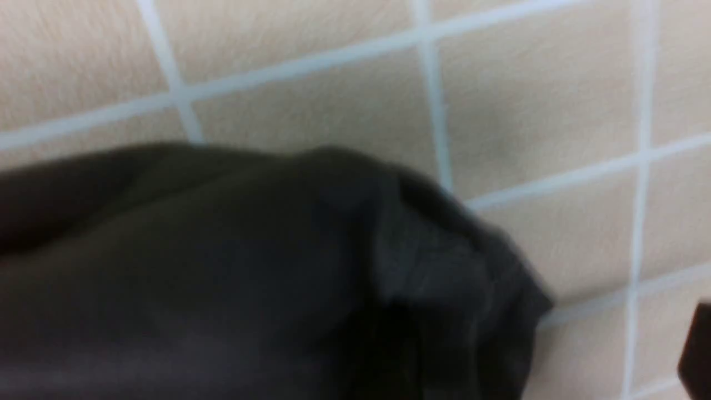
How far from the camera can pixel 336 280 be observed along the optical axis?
0.111 m

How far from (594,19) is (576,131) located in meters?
0.025

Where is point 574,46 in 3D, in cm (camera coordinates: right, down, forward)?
(4.7, -3.5, 10.9)

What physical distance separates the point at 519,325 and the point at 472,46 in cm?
7.5

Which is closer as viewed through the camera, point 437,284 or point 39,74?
point 39,74

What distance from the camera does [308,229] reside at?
0.106m

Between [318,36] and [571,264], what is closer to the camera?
[318,36]

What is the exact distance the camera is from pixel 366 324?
0.117m

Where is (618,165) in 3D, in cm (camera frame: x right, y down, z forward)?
(6.4, -1.0, 12.2)

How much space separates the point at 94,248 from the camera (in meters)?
0.099

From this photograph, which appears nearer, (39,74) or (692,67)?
(39,74)

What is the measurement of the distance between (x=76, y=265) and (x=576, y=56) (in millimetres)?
114

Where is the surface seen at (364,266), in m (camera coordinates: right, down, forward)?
(0.001, 0.014, 0.112)

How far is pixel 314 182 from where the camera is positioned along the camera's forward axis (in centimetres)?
10.4

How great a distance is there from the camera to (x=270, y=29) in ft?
0.312

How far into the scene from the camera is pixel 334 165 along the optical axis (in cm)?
10.4

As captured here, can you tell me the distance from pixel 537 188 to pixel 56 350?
112 mm

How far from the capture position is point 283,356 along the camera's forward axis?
11.5cm

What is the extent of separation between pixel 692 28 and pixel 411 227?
0.080m

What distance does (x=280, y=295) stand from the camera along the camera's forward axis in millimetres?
109

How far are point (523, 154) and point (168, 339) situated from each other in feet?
0.294
